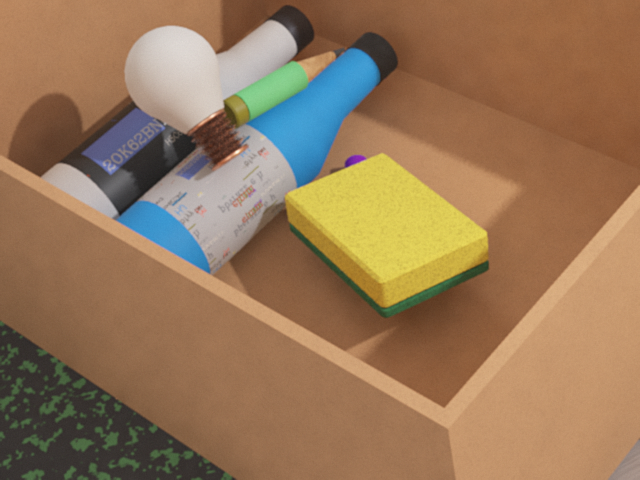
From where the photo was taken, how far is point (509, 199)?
2.602ft

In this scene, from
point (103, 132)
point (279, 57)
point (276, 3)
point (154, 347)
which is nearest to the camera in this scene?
point (154, 347)

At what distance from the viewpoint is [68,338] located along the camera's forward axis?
2.392ft

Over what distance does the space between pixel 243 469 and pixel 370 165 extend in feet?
0.645

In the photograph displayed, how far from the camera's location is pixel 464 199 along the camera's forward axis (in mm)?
799

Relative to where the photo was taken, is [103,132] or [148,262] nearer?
[148,262]

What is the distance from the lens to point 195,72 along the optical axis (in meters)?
0.730

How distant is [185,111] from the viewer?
0.736 meters

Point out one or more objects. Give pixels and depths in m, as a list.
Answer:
- bulb [183,89]: 0.729 m
- sponge [387,234]: 0.717 m

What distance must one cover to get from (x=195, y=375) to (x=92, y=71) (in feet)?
0.916

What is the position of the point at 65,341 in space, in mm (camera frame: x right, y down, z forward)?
(-138, 55, 737)

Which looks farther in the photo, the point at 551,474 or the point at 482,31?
the point at 482,31

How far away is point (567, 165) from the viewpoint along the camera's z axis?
80.5 cm

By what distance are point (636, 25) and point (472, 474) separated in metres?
0.302

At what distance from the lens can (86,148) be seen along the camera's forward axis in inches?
31.20

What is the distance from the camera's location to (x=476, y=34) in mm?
812

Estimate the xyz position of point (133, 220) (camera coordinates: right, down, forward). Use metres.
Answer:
(-0.102, -0.011, 0.745)

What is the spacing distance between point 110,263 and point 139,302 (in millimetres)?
23
